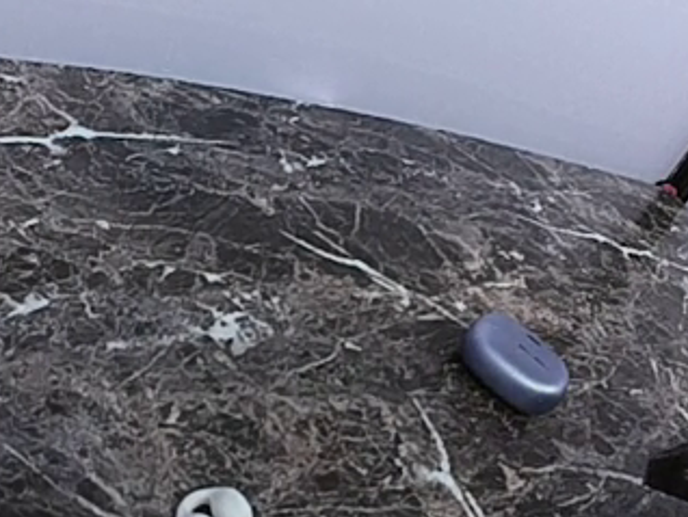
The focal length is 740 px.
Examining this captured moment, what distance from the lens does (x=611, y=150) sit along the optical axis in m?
0.84

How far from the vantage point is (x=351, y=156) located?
0.53m

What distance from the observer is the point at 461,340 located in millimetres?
410

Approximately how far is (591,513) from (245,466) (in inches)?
7.20

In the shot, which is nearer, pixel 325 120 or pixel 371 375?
pixel 371 375

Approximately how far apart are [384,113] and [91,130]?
30.6cm

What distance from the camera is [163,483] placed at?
254mm

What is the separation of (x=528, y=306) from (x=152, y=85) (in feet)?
0.96

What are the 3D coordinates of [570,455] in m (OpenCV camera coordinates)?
(0.122, 0.103, 0.374)

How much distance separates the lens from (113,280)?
32.5 cm

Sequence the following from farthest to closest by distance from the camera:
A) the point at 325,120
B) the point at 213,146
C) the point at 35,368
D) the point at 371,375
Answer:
1. the point at 325,120
2. the point at 213,146
3. the point at 371,375
4. the point at 35,368

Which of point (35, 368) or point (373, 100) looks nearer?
point (35, 368)

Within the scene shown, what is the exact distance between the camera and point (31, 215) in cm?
33.5

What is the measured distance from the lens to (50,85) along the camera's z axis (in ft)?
1.42

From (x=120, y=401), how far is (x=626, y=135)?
0.73 meters

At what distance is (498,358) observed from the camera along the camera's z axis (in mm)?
373

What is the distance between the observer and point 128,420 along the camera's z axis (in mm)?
270

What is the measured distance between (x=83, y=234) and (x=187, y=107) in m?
0.17

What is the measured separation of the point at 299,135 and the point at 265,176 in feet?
0.26

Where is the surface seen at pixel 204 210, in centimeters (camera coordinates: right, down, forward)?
(-7.5, -2.6, 39.8)

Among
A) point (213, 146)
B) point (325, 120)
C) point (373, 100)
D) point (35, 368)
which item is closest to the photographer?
point (35, 368)

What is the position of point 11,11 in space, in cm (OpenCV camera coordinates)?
(-21.9, -17.0, 44.7)

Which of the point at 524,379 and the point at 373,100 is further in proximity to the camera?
the point at 373,100
